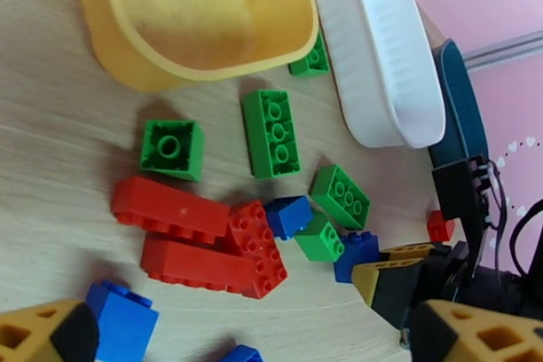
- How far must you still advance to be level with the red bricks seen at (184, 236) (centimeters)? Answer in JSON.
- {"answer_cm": 10.0}
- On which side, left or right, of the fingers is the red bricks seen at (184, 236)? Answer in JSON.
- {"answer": "left"}
